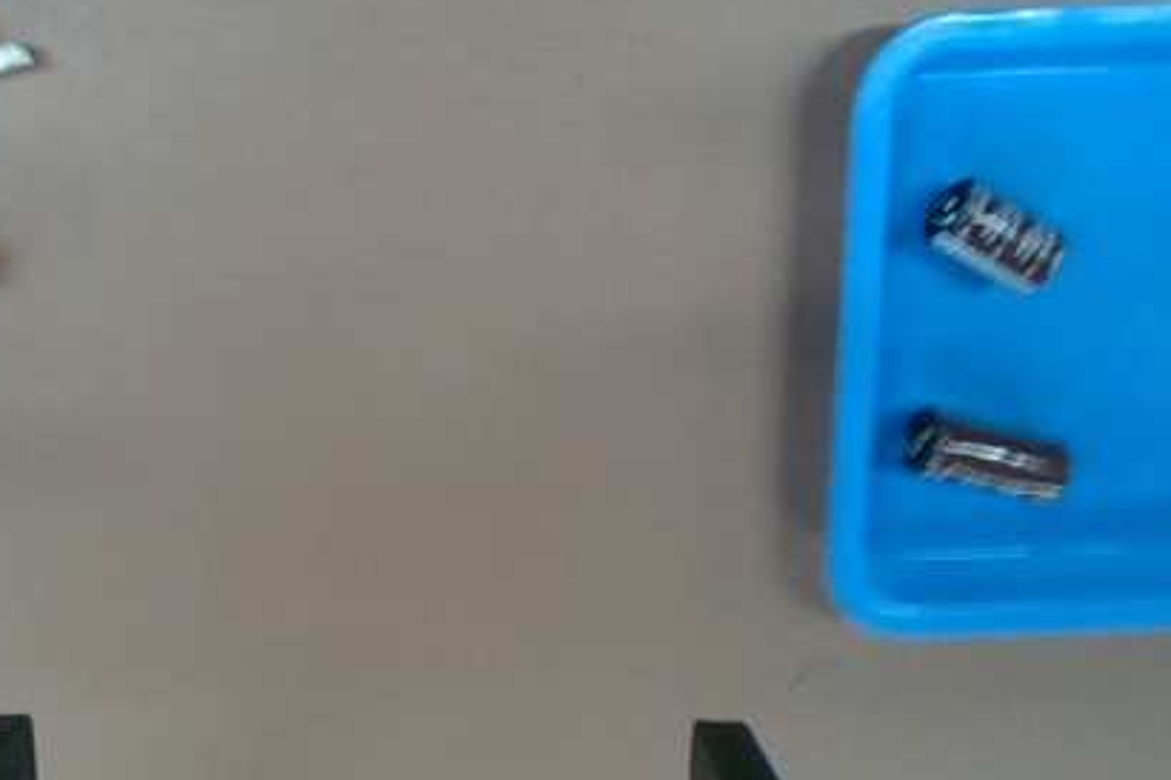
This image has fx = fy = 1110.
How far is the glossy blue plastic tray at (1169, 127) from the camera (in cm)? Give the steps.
Real size ≈ 26.1 cm
Opposite edges: (1082, 9), (1082, 629)
Apparent size = 629 - 9 = 620 px
Distance = focal length * real size / apparent size = 1110 * 26.1 / 620 = 46.7 cm
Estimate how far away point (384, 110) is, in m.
0.457
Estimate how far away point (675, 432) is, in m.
0.494
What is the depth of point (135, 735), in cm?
54.3
